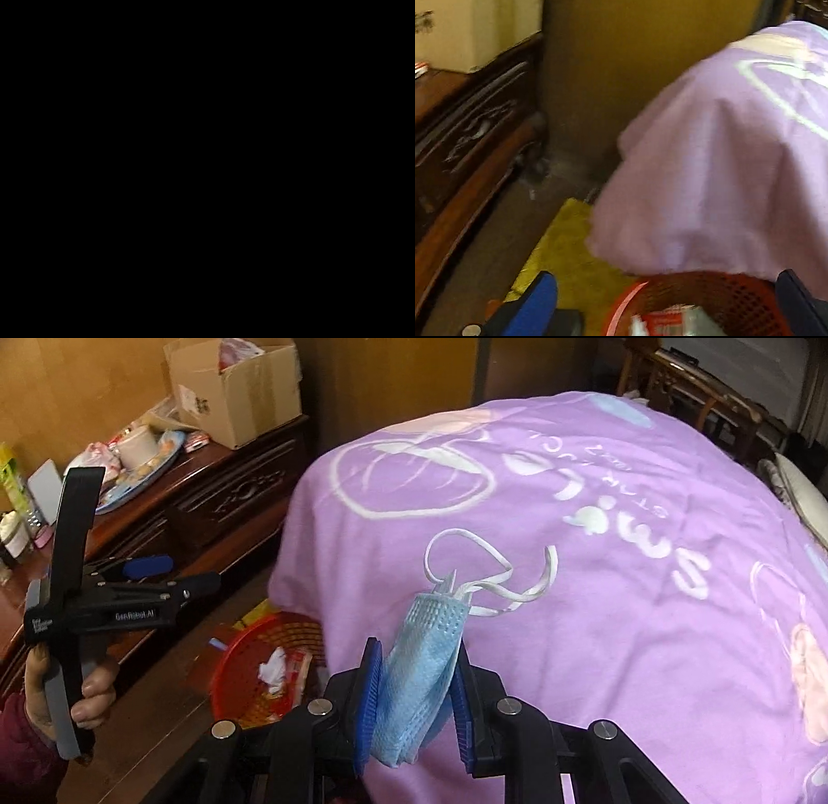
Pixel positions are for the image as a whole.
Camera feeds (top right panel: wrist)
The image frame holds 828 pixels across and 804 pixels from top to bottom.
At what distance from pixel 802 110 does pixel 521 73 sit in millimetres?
498

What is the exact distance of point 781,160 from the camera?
0.173 metres

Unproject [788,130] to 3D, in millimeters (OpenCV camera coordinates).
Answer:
(117, -30, 172)

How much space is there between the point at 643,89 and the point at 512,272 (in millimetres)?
503

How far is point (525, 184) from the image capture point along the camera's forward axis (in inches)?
30.41

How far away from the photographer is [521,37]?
1.456 feet

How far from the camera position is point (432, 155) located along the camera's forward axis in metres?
0.357

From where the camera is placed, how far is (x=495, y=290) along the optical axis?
552mm

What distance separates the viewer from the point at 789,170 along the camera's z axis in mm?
169

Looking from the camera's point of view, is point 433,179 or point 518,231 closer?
point 433,179

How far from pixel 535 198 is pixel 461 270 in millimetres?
283

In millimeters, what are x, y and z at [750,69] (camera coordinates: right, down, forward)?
(111, -91, 217)

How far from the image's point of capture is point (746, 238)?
0.214 m

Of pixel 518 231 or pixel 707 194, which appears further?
pixel 518 231

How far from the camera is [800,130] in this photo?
0.170m

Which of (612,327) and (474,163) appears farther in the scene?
(474,163)

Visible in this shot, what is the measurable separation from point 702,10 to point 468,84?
40.4 centimetres

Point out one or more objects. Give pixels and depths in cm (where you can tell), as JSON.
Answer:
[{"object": "cardboard box", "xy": [458, 0]}, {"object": "yellow mat", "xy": [571, 259], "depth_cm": 45.8}, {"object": "dark carved wooden cabinet", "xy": [418, 169]}]
